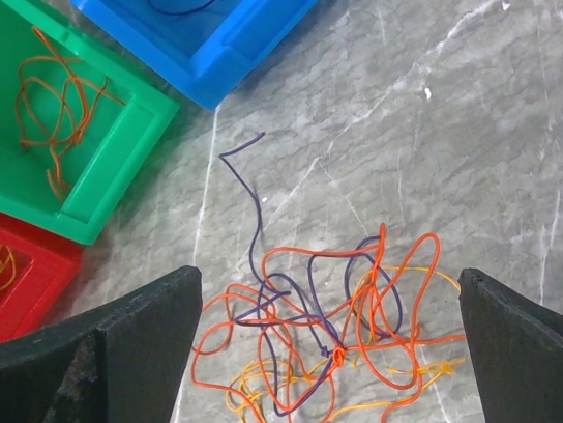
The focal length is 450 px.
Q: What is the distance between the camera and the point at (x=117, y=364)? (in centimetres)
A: About 10.0 cm.
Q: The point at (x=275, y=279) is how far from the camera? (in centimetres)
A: About 30.3 cm.
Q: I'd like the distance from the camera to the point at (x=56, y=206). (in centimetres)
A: About 34.1 cm.
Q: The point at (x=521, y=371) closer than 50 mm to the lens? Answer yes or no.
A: No.
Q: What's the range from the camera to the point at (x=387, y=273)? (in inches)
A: About 10.7 in.
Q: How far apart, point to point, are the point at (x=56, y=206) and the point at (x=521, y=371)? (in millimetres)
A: About 329 mm.
